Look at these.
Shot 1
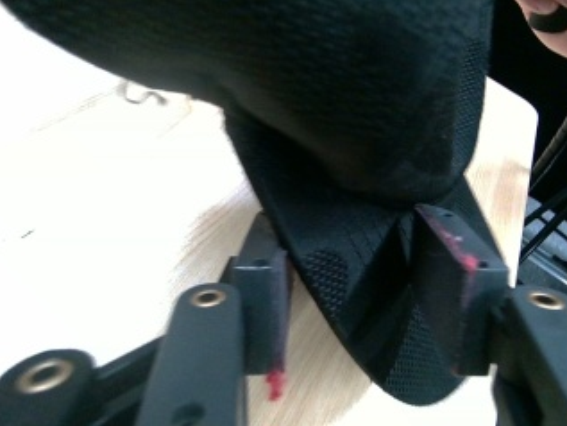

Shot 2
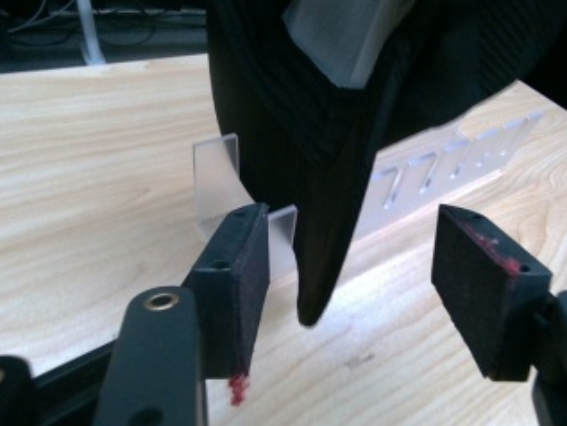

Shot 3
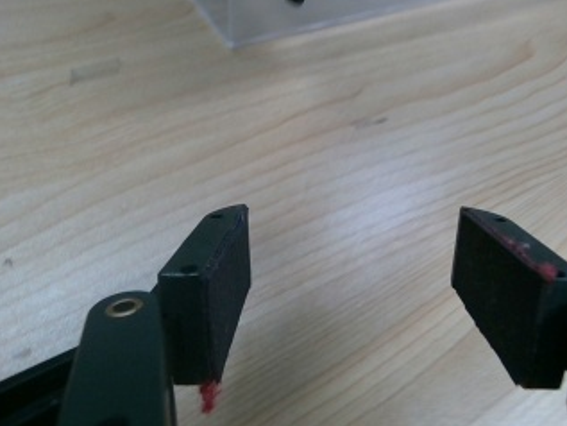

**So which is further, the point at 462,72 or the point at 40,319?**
The point at 462,72

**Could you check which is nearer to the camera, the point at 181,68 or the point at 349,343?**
The point at 349,343

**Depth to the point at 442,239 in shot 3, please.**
15.5 centimeters

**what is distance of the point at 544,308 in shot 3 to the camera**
6.5 centimeters

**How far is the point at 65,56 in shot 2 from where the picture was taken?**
155.6 centimeters

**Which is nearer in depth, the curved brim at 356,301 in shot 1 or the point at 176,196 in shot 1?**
The curved brim at 356,301 in shot 1

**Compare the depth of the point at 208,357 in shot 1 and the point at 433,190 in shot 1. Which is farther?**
The point at 433,190 in shot 1

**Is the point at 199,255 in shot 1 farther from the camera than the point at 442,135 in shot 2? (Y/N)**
N

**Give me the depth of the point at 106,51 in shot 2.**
157.6 centimeters

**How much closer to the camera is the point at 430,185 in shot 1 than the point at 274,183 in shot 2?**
9.9 centimeters

